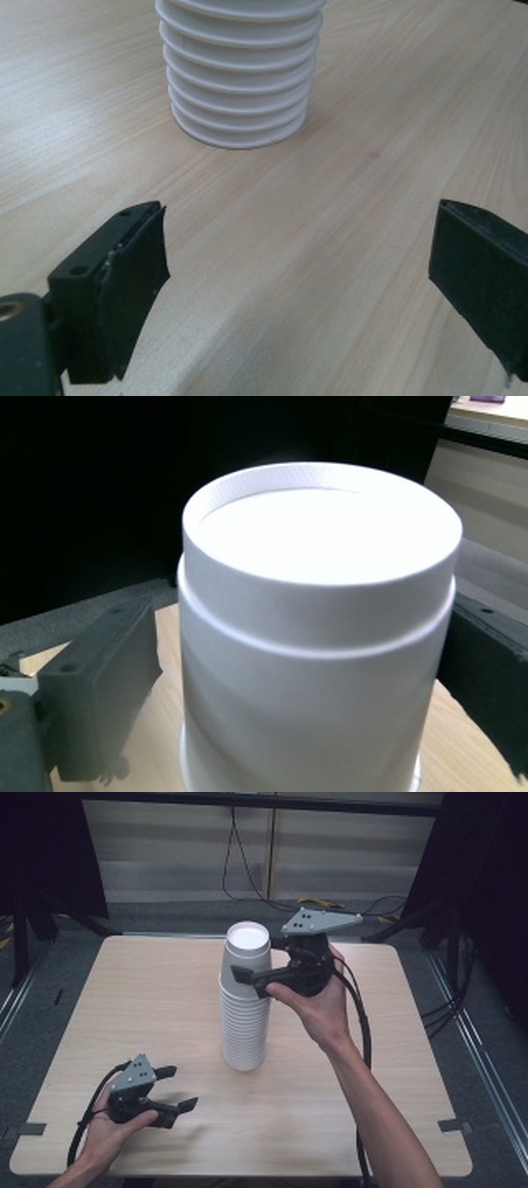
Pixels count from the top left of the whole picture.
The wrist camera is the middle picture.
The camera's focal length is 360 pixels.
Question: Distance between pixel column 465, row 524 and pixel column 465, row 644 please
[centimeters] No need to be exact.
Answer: Straight line: 170 cm.

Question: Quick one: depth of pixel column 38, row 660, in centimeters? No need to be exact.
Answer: About 48 cm.

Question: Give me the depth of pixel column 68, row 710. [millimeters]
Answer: The depth is 65 mm.

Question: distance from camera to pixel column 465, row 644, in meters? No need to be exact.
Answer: 0.08 m or so.

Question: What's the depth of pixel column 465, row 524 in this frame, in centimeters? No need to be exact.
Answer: It's roughly 154 cm from the lens.

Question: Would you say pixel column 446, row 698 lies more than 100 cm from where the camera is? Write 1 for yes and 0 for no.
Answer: 0

